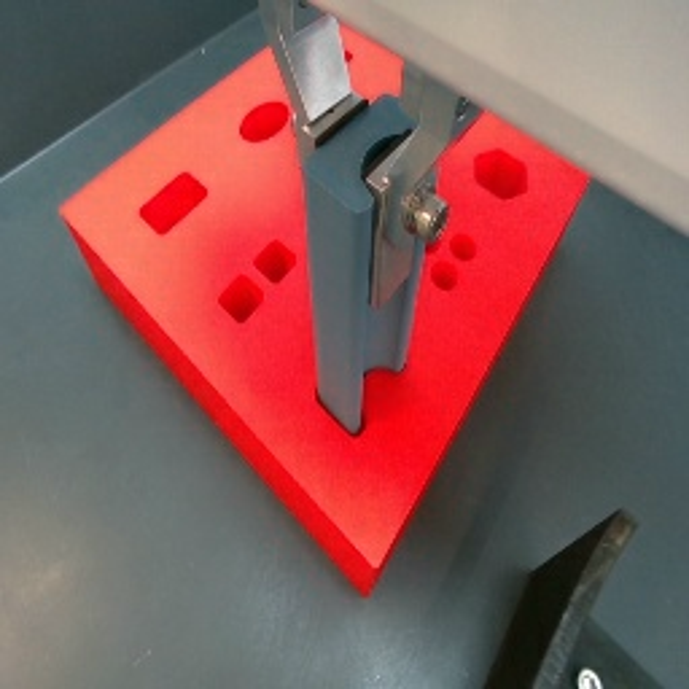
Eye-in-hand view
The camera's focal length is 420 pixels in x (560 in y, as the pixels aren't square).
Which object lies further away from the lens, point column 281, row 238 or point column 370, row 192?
point column 281, row 238
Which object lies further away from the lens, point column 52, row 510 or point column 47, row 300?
point column 47, row 300
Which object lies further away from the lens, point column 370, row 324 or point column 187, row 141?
point column 187, row 141
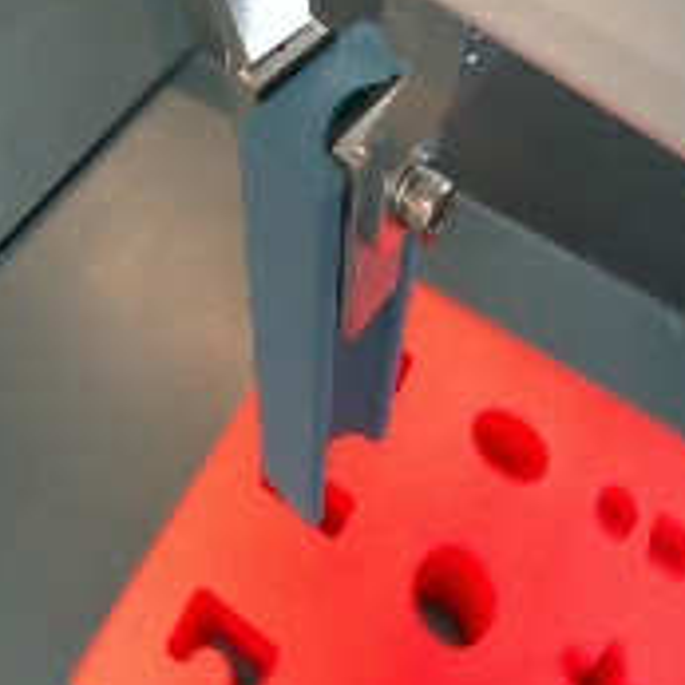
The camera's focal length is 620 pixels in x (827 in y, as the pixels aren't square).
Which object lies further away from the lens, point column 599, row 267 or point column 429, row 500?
point column 599, row 267
